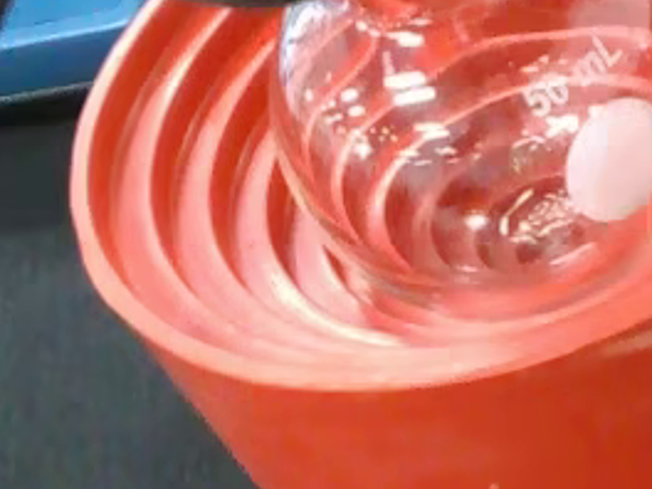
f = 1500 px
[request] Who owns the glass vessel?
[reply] The photo doesn't show who owns it, so I can't tell.
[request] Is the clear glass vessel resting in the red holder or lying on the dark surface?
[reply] Resting in the holder
[request] Report the depth value at the point at (492, 314). Give it in inches. Roughly is fine. Digits only.
[reply] 6
[request] Depth to the point at (300, 95), please. Give it in inches. Roughly is fine. Digits only.
[reply] 6
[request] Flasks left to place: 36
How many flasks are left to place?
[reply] 36 flasks
[request] Say the depth of the matt red ribbed stand at (561, 413). Give it in inches. Roughly is fine. Digits only.
[reply] 5
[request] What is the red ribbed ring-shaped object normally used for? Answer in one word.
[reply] Support
